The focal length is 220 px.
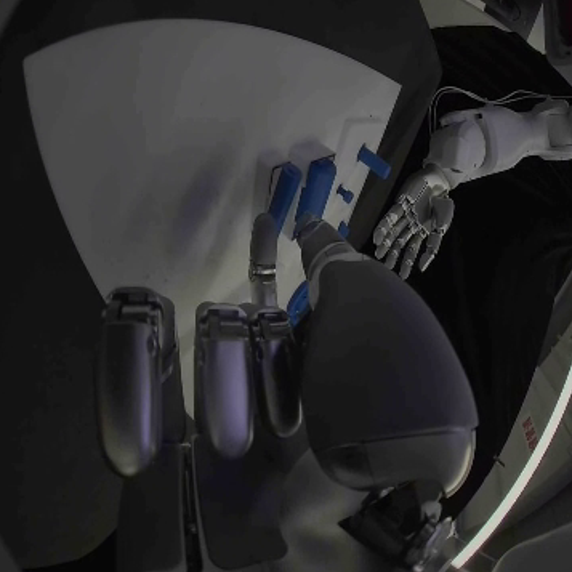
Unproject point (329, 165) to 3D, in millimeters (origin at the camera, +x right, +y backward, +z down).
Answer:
(34, -159, -76)

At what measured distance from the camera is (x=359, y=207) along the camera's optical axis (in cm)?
46.4

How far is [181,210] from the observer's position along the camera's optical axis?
11.7cm

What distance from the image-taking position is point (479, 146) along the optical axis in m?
0.28

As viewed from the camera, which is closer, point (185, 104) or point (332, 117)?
point (185, 104)

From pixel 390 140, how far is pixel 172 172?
43.7 centimetres

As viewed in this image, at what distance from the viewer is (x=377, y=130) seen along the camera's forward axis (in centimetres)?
28.2

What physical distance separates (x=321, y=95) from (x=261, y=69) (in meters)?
0.07

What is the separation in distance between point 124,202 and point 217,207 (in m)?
0.06

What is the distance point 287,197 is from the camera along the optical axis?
0.534ft

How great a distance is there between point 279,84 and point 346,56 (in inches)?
3.27

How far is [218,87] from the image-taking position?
89 mm

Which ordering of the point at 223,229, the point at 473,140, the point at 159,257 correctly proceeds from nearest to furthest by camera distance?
the point at 159,257 < the point at 223,229 < the point at 473,140

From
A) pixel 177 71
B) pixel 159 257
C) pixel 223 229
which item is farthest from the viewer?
pixel 223 229

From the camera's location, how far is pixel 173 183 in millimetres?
103

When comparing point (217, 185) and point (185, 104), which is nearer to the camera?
point (185, 104)

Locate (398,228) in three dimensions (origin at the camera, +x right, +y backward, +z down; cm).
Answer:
(20.3, -35.3, -8.4)

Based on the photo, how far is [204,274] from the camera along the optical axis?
167mm

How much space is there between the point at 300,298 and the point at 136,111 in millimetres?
340

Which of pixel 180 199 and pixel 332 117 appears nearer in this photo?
pixel 180 199

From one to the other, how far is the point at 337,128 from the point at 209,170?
0.15 meters

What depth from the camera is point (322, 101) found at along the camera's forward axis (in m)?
0.16

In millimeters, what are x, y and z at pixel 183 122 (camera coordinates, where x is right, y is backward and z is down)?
(-51, -87, -63)
